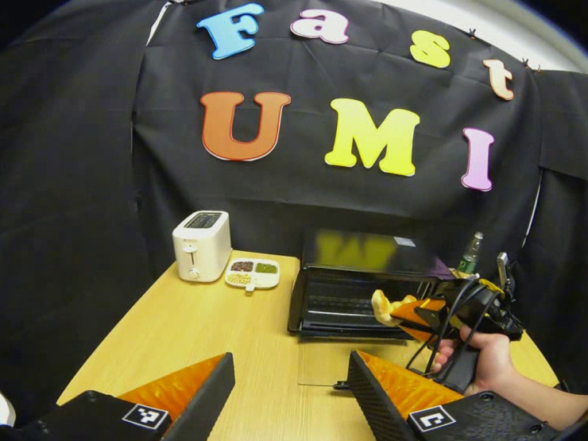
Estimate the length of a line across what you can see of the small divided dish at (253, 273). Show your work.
Actual size ≈ 14.0 cm
Edges: (225, 275), (279, 275)
Size in the image = 279 - 225 = 54 px
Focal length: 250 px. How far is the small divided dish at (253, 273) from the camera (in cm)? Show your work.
Distance = focal length × actual size / size in the image = 250 × 14.0 / 54 = 64.8 cm
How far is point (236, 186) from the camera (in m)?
0.772
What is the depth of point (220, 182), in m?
0.761
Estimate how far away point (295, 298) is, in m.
0.443
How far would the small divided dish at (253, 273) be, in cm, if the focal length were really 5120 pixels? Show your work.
Distance = focal length × actual size / size in the image = 5120 × 14.0 / 54 = 1327.4 cm
